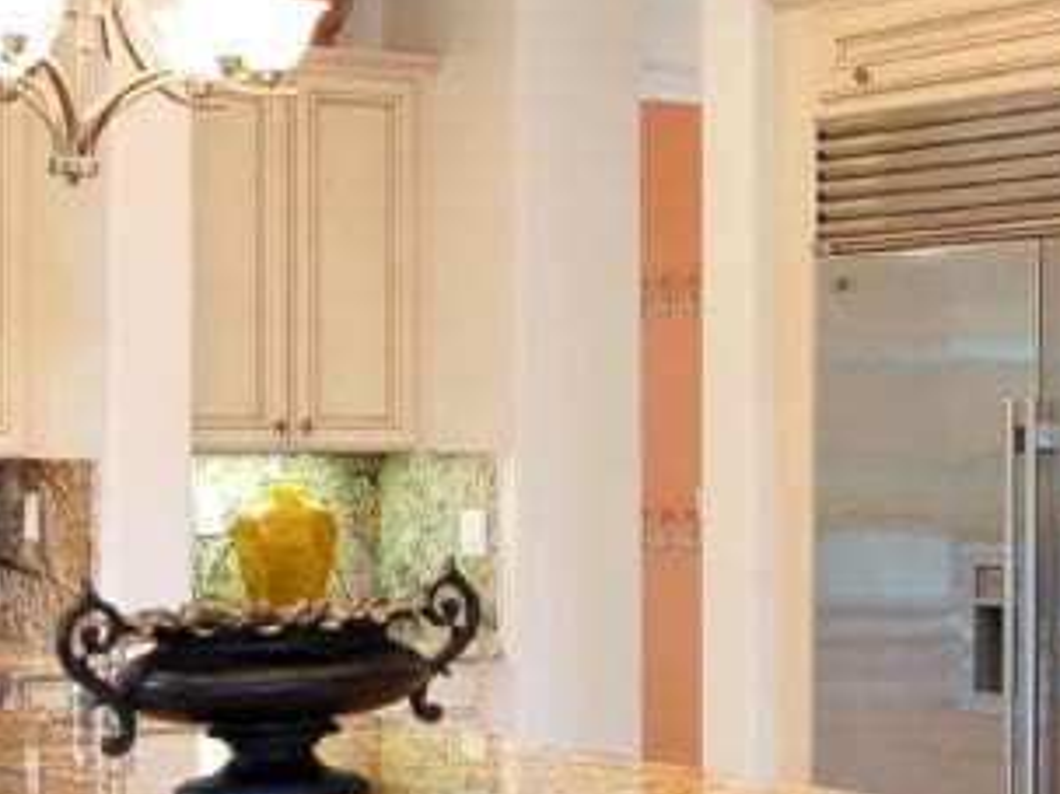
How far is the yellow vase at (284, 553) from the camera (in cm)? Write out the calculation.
Edges: (284, 479), (284, 611)
Real size: about 17.5 cm
Apparent size = 611 - 479 = 132 px
Focal length: about 3100 px
Depth = focal length * real size / apparent size = 3100 * 17.5 / 132 = 411.0 cm
